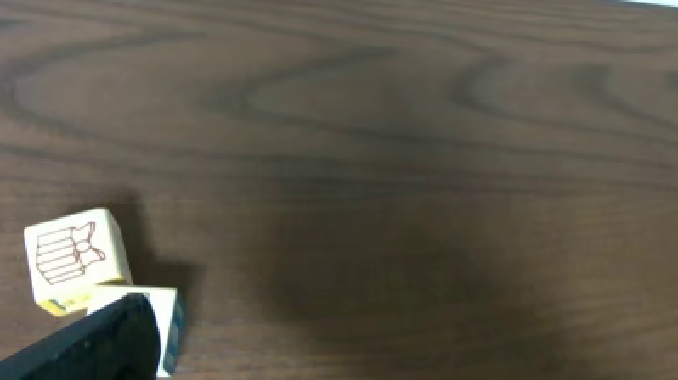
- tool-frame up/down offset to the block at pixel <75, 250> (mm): 58 down
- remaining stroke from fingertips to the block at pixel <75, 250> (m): 0.10
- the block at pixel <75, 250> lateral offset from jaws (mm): 136 left
